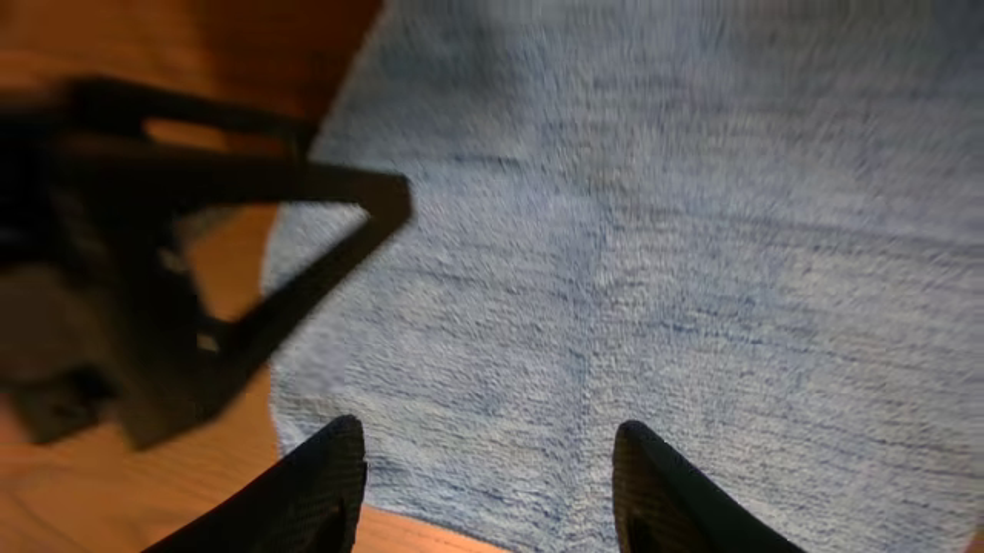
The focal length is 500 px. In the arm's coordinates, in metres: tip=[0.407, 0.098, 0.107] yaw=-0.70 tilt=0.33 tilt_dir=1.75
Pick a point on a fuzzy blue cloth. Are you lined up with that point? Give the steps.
Fuzzy blue cloth: pixel (681, 261)
Going straight down, the gripper lands at: (560, 300)
Error right in the picture ~ 0.045 m
Error up in the picture ~ 0.018 m
Picture right, in the arm's axes = (cos(yaw), sin(yaw)) = (cos(-0.70), sin(-0.70)) = (0.765, -0.644)
Picture up, in the arm's axes = (-sin(yaw), cos(yaw)) = (0.644, 0.765)
Move = error right * picture right + error up * picture up = 0.045 * (0.765, -0.644) + 0.018 * (0.644, 0.765) = (0.046, -0.015) m
Goal = tip + move = (0.407, 0.098) + (0.046, -0.015) = (0.453, 0.083) m
Length of the move = sqrt(0.046**2 + (-0.015)**2) = 0.048 m
Lined up (within 0.02 m)? 0.048 >= 0.02, so no
